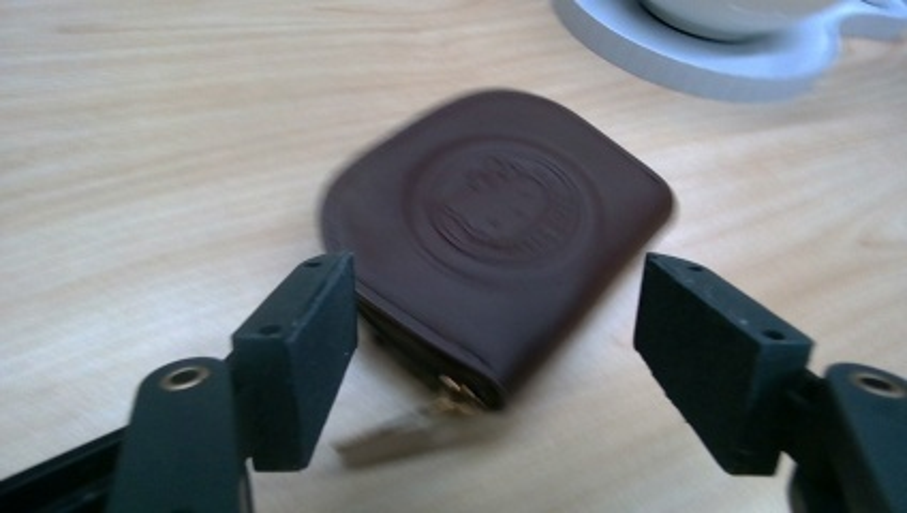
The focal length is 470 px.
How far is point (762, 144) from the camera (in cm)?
22.6
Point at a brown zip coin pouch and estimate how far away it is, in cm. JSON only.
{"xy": [495, 210], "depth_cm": 14.3}
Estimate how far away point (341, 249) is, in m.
0.130
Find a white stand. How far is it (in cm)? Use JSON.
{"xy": [766, 69], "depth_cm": 24.3}
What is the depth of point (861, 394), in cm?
6.0
